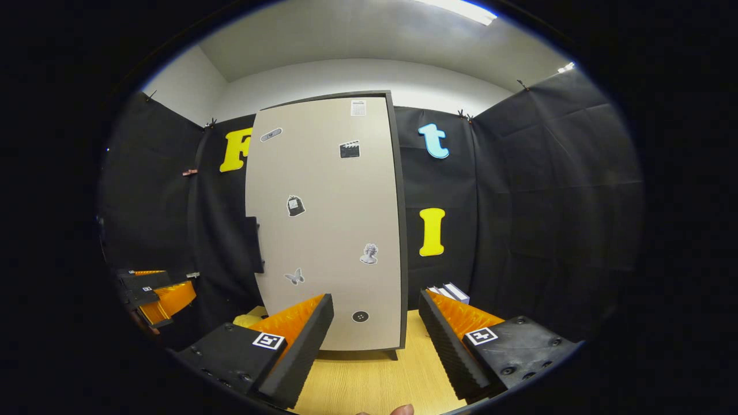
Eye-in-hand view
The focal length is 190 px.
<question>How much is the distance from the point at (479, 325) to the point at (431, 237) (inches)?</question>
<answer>45 in</answer>
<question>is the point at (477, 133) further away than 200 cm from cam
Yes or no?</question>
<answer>No</answer>
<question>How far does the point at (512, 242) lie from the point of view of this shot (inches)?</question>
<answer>32 in</answer>
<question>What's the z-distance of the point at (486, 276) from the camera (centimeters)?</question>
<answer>99 cm</answer>
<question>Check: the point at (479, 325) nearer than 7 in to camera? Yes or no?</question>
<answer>Yes</answer>
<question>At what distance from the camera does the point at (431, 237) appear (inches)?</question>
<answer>46 in</answer>
